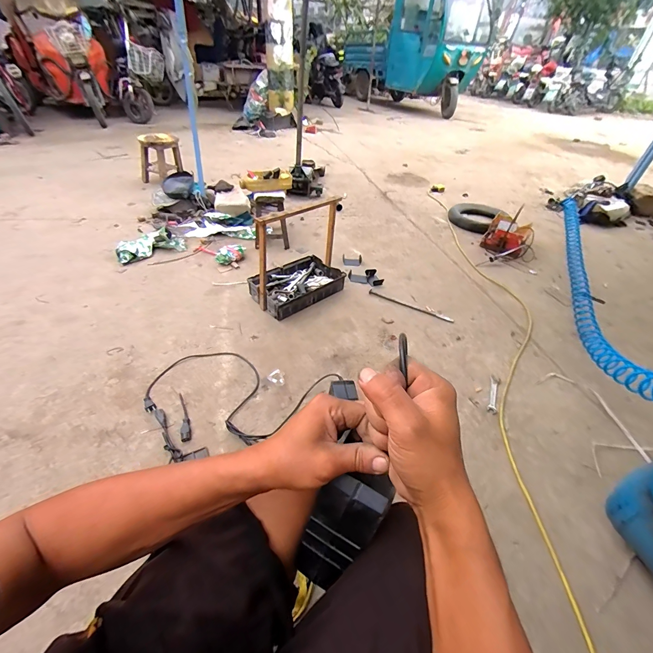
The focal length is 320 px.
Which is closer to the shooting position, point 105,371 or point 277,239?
point 105,371

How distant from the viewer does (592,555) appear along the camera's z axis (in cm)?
66.6

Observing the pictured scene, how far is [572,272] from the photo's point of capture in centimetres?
136.0

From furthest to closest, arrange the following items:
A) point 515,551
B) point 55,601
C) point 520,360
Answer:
1. point 520,360
2. point 515,551
3. point 55,601

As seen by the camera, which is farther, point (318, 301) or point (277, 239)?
point (277, 239)

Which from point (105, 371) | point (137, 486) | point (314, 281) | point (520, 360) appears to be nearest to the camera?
point (137, 486)

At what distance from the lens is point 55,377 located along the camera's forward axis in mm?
890

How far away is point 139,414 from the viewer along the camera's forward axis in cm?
82.9

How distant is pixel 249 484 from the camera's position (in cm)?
28.3

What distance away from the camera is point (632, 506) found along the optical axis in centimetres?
58.3

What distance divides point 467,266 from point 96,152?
2.39 meters

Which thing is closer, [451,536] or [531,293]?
[451,536]

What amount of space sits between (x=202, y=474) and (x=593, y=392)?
1117mm

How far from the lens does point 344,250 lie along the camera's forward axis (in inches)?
57.92

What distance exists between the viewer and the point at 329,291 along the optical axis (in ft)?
3.98

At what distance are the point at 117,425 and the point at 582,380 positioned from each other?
1327 mm

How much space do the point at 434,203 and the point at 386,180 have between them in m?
0.40

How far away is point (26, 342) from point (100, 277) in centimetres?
33.5

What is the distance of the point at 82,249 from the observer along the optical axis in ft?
4.44

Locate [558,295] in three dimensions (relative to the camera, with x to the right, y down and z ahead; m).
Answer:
(0.910, -0.123, 1.247)

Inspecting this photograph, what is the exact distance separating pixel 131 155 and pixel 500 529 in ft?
8.56

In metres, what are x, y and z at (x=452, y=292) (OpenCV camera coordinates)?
(0.507, -0.139, 1.282)

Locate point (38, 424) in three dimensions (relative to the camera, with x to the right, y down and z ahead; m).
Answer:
(-0.723, 0.246, 0.798)
